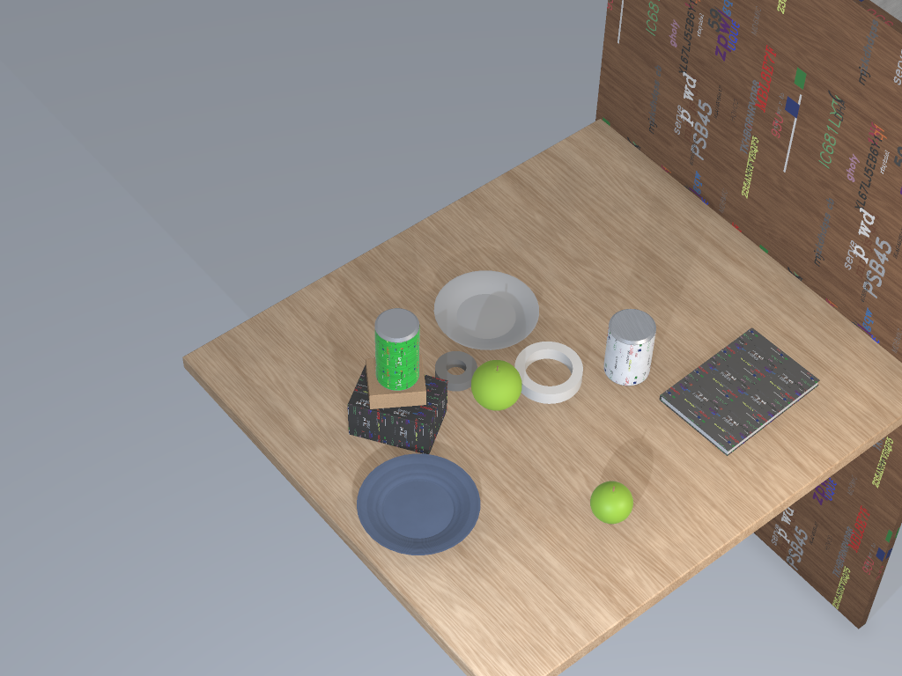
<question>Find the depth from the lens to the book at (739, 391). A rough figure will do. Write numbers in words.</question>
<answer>two hundred ninety-two centimetres</answer>
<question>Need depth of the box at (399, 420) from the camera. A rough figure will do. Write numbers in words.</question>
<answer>two hundred eighty centimetres</answer>
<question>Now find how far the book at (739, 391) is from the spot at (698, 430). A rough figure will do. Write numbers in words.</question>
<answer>ten centimetres</answer>
